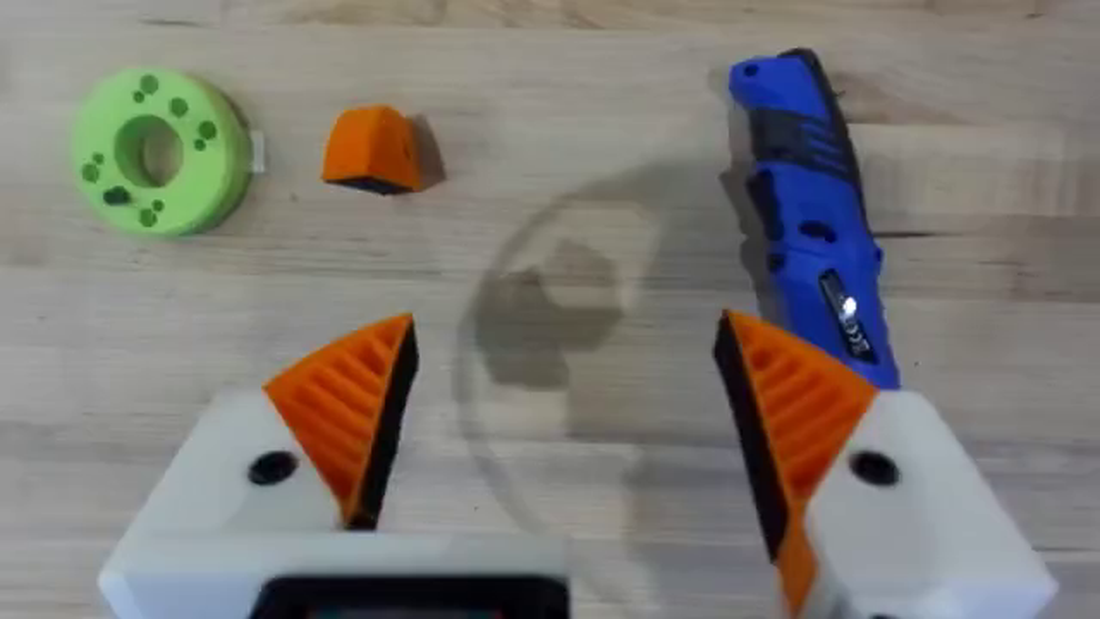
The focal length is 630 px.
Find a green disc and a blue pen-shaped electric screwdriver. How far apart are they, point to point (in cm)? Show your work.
Green disc: pixel (146, 102), depth ~ 32.9 cm
Blue pen-shaped electric screwdriver: pixel (803, 181), depth ~ 30.2 cm
Difference across the image ~ 33.6 cm
Depth difference = 32.9 - 30.2 = 2.7 cm
Distance = sqrt(difference across the image**2 + depth difference**2) = sqrt(33.6**2 + 2.7**2) = 33.7 cm
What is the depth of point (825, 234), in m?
0.30
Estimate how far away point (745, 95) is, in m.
0.31
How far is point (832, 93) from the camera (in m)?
0.30
